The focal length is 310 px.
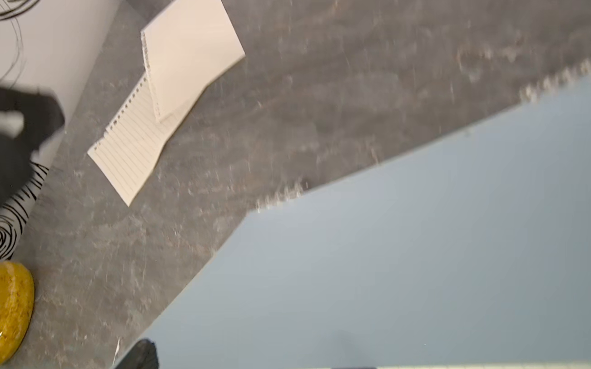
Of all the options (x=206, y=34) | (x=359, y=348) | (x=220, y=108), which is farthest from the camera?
(x=206, y=34)

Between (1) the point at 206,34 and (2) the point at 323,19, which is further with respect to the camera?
(1) the point at 206,34

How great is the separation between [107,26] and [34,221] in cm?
41.3

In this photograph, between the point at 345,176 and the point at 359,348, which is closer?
the point at 359,348

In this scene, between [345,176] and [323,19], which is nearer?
[345,176]

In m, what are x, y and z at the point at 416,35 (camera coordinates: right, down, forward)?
(0.098, -0.117, 0.275)

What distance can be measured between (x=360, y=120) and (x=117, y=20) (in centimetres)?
53.9

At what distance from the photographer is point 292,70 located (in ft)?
1.047

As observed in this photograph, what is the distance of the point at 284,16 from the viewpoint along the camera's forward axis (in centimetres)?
34.8

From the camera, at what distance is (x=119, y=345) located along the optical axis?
0.301 meters

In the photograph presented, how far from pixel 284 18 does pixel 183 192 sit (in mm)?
218

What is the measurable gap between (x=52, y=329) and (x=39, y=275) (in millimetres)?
95

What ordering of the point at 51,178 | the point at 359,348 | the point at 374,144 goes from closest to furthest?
the point at 359,348 < the point at 374,144 < the point at 51,178

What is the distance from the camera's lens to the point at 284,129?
30.0cm

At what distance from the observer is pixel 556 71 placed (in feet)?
0.747

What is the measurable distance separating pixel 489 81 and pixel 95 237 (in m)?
0.444

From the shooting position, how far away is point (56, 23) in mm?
515

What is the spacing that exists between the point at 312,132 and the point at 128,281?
0.842ft

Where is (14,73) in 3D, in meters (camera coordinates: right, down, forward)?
(-0.504, -0.186, 0.466)

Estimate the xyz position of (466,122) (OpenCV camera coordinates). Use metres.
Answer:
(0.117, -0.041, 0.239)

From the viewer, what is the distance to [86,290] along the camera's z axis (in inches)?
13.69

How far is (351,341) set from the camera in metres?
0.225

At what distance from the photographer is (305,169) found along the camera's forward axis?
27.8 centimetres
